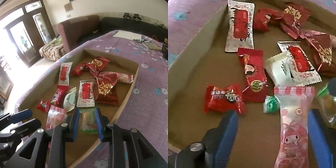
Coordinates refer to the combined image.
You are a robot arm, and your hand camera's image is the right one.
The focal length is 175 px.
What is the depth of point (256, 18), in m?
0.247
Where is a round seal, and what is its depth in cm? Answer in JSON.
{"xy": [256, 86], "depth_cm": 17.7}
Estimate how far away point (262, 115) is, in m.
0.177
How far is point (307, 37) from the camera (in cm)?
25.3
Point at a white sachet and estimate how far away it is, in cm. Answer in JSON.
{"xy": [279, 69], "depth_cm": 19.9}
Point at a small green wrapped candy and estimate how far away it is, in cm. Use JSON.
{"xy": [271, 104], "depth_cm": 17.7}
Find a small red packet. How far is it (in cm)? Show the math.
Pixel: (224, 99)
Edges: (204, 98), (243, 98)
Apparent size = 243 − 204 = 39 px
Actual size ≈ 3.7 cm
Distance = focal length × actual size / apparent size = 175 × 3.7 / 39 = 16.6 cm
